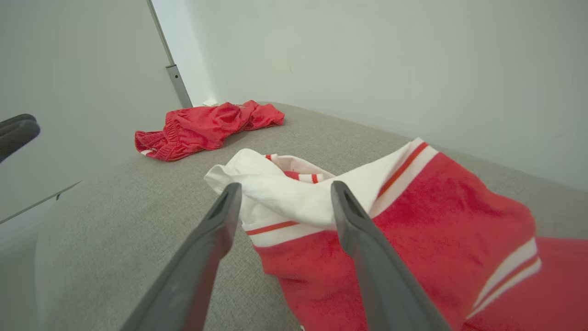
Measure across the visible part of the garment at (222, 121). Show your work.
Physical span ≈ 25.6 cm
Edges: (135, 146), (274, 107)
Span in pixels = √((274 − 135)² + (146 − 107)²) = 144 px
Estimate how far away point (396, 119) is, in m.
0.49
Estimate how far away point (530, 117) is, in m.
0.34
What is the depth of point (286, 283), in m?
0.17
